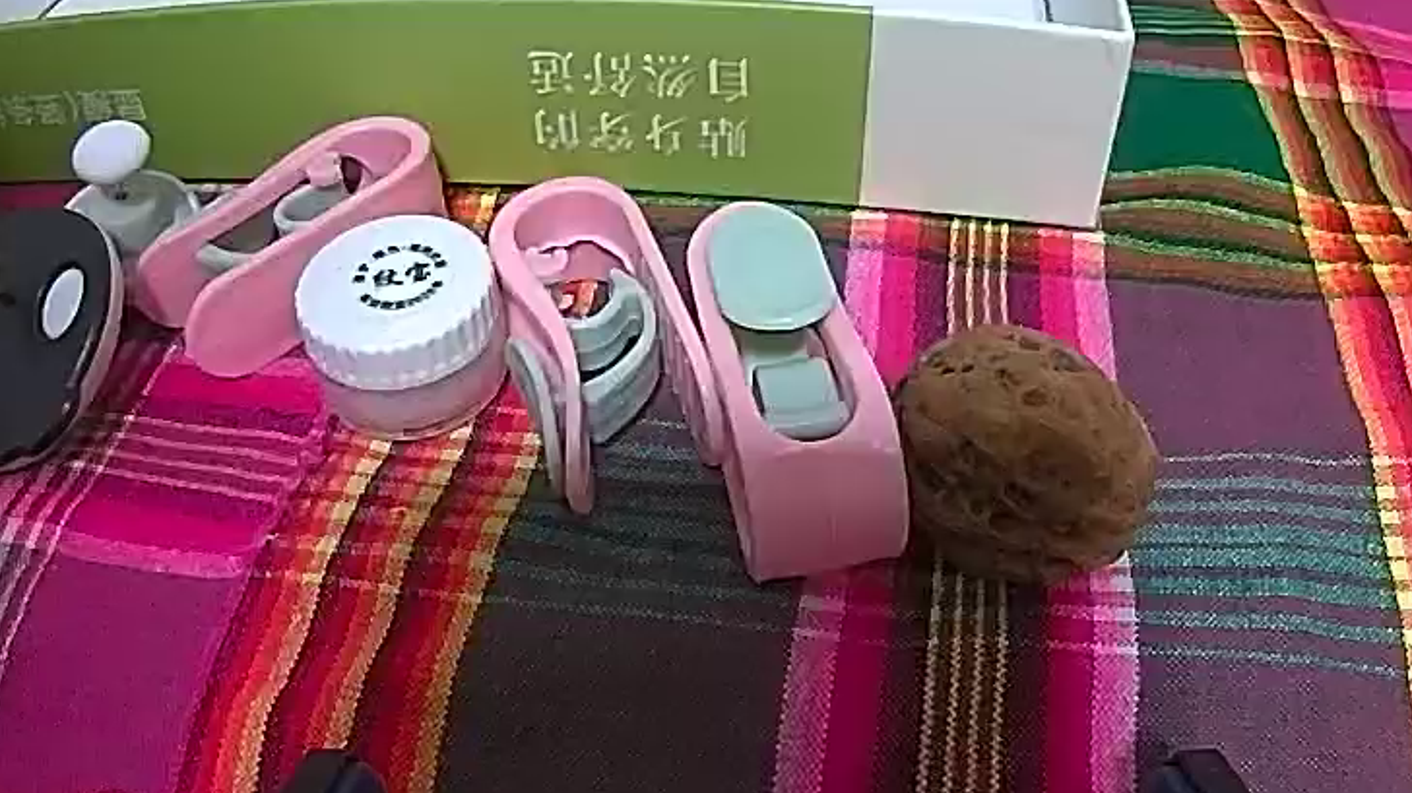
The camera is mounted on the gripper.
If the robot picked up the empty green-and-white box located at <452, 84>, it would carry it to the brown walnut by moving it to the right in the frame.
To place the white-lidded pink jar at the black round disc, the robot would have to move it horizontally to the left in the image.
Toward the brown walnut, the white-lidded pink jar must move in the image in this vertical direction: down.
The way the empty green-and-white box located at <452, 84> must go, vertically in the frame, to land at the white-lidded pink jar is down.
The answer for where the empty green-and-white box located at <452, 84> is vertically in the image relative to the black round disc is up.
